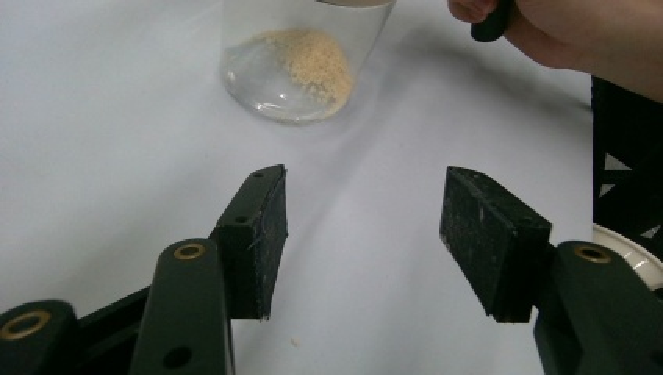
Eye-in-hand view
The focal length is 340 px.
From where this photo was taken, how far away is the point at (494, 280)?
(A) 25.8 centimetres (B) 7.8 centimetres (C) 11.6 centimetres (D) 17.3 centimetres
B
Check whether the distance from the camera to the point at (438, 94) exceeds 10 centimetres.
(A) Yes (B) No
A
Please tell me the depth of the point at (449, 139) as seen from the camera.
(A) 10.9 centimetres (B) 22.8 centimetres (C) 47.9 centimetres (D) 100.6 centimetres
B
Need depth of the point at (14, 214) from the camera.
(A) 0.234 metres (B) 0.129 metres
B
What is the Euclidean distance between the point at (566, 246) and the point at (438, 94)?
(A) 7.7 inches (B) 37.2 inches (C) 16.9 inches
A
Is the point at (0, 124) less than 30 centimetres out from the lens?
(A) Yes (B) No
A
